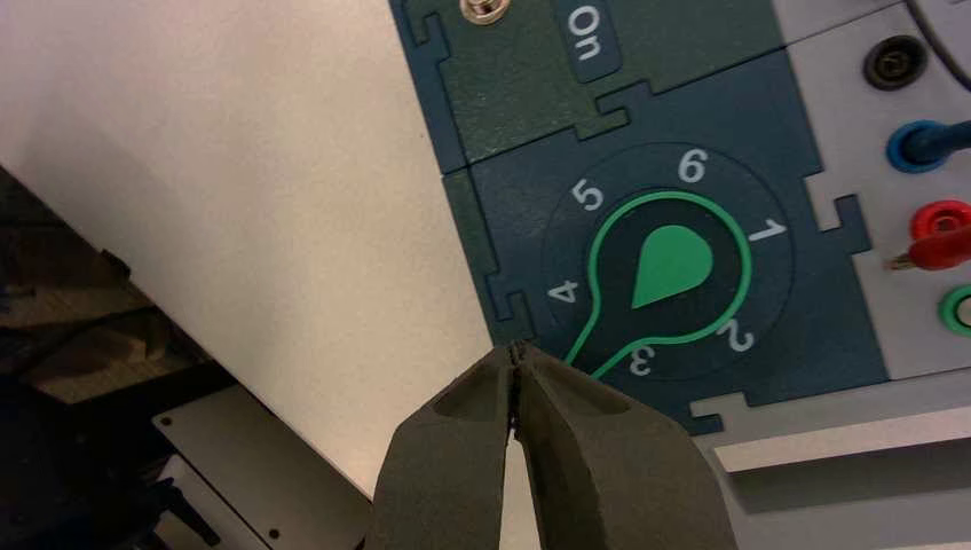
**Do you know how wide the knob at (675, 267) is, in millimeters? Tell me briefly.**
A gripper closing on the knob at (675, 267) needs an opening of about 20 mm.

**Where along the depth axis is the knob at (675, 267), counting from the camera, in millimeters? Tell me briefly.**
Along the camera's viewing axis, the knob at (675, 267) is 132 mm out.

